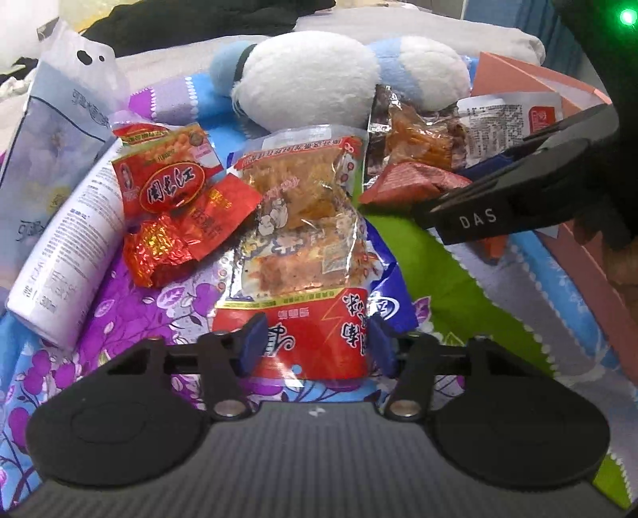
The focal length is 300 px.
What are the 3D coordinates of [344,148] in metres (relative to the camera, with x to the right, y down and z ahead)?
(0.018, -0.071, 0.197)

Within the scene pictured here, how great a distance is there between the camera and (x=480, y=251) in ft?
0.643

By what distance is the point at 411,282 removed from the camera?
0.180 meters

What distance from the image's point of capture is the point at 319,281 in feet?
0.534

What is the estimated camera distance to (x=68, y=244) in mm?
138

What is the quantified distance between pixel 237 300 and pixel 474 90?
0.273m

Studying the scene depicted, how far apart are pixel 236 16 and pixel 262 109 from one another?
37.1cm

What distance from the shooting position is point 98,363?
126 mm

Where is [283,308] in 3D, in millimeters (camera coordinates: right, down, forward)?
(-19, 31, 159)

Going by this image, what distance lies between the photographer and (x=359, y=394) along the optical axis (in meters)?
0.140

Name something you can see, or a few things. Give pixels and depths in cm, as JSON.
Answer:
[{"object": "purple floral bedsheet", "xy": [132, 315], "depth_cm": 15.6}]

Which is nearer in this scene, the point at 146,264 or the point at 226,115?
the point at 146,264

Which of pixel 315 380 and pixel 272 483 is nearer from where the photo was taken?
pixel 272 483

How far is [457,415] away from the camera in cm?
5.3

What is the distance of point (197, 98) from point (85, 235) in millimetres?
188

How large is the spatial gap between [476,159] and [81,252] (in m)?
0.300

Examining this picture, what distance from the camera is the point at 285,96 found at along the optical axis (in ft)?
0.707

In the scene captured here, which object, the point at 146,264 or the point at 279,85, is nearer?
the point at 146,264
